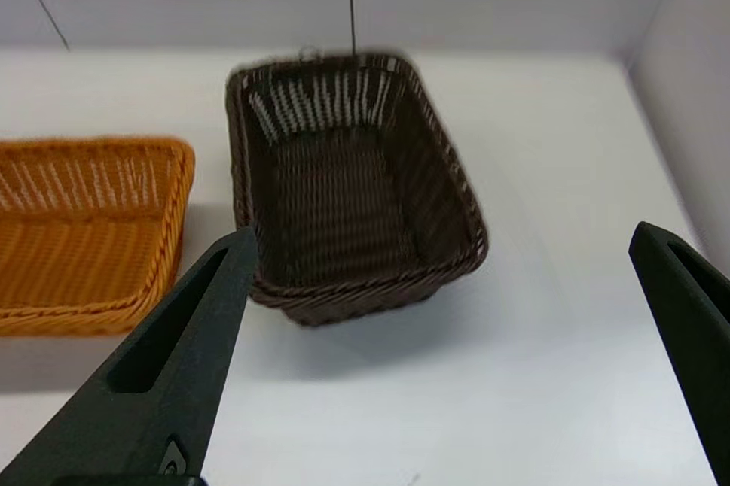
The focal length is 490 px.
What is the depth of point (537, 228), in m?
0.525
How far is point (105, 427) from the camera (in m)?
0.069
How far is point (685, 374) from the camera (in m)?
0.100
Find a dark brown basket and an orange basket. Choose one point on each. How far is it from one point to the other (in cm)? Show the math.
Dark brown basket: pixel (355, 196), depth ≈ 53.7 cm
Orange basket: pixel (50, 214), depth ≈ 49.6 cm
Gap in the image plane ≈ 31.1 cm
Depth gap = 53.7 − 49.6 = 4.1 cm
Straight-line distance = √(gap in the image plane² + depth gap²) = √(31.1² + 4.1²) = 31.4 cm
